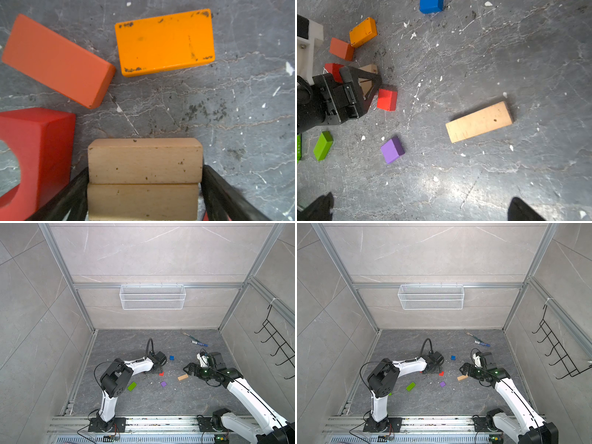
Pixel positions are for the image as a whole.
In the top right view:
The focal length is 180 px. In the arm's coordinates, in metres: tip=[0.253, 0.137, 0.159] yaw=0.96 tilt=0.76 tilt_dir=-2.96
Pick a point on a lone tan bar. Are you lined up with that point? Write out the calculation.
Lone tan bar: at (480, 122)
Spot straight below the gripper: (486, 150)
Error right in the image ≈ -0.003 m
Error up in the image ≈ 0.034 m
Image right, in the arm's axes = (cos(yaw), sin(yaw)) = (cos(0.96), sin(0.96)) = (0.574, 0.819)
Image up, in the arm's axes = (-sin(yaw), cos(yaw)) = (-0.819, 0.574)
Move = error right × image right + error up × image up = -0.003 × (0.574, 0.819) + 0.034 × (-0.819, 0.574) = (-0.030, 0.017) m
Goal = tip + move = (0.253, 0.137) + (-0.030, 0.017) = (0.223, 0.154) m
Length of the move = √((-0.030)² + 0.017²) = 0.034 m
Lined up (within 0.02 m)? 0.034 ≥ 0.02, so no
